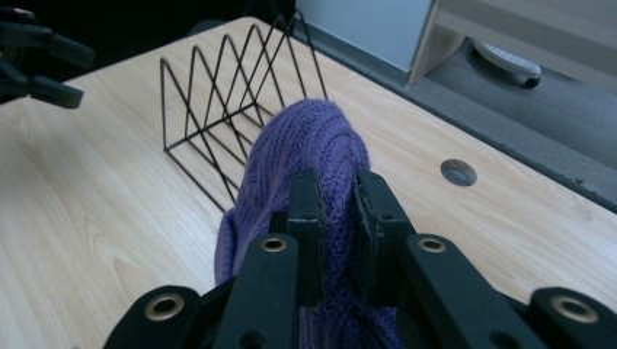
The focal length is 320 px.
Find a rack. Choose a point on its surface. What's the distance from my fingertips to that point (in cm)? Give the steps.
Where the fingertips would meet: at (333, 192), depth ~ 11.2 cm
Rack: at (217, 112), depth ~ 48.4 cm
Forward = object depth - fingertip depth = 48.4 - 11.2 = 37.2 cm
Right of the fingertips ~ -14.7 cm
Down from the fingertips ~ -10.1 cm
Straight-line distance = sqrt(forward**2 + right**2 + down**2) = sqrt(37.2**2 + (-14.7)**2 + (-10.1)**2) = 41.3 cm
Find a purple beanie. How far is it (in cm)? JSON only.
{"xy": [331, 147], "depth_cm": 12.0}
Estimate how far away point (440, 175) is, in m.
0.43
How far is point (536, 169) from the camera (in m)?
1.26
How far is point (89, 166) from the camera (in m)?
0.41
